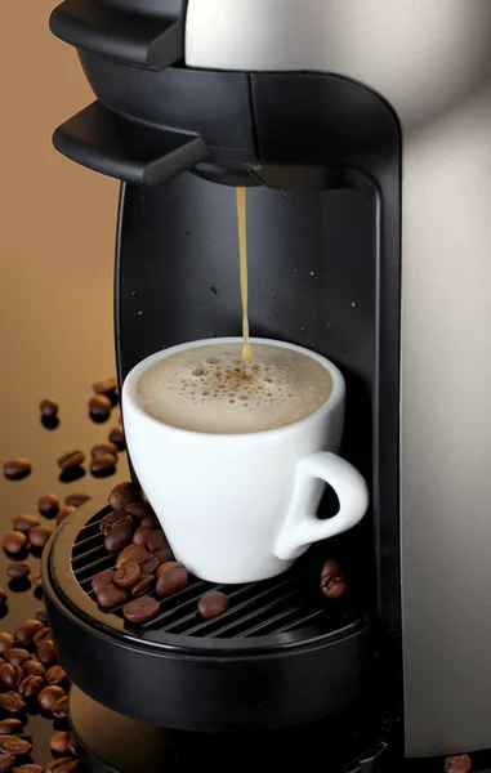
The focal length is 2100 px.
Q: Size comparison between the cup rim and the cup handle, please. Which is bigger?
A: The cup rim.
Q: Determine the length of the coffee foam. Report lengths in m.
A: Around 0.067 meters.
Q: how far apart the coffee foam seen at (232, 389) and the stream of coffee seen at (244, 273)
Report lengths in m.
A: Around 0.040 meters.
Q: Measure the width of the white ceramic cup from the image. Report lengths in m.
A: Around 0.080 meters.
Q: Do you know how wide the cup handle is (m)?
A: Around 0.024 meters.
Q: The stream of coffee length (m)?
A: Around 0.063 meters.
